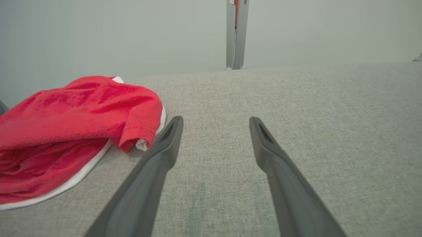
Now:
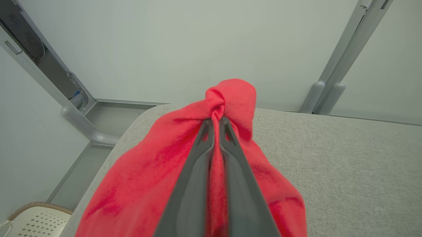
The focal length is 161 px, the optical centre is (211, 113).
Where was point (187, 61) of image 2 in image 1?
[110, 64]
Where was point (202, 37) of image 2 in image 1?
[117, 40]
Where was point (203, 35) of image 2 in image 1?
[118, 38]
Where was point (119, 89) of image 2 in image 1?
hidden
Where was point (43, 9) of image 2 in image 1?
out of view
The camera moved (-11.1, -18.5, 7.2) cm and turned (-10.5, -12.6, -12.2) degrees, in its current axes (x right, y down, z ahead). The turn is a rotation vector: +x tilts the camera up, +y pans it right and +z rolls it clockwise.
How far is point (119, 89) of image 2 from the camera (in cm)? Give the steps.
In image 1: hidden, so can't triangulate
Depth by eye ≈ 70.9 cm
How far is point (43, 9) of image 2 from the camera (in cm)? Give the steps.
In image 1: out of view, so can't triangulate
Depth by eye ≈ 48.6 cm
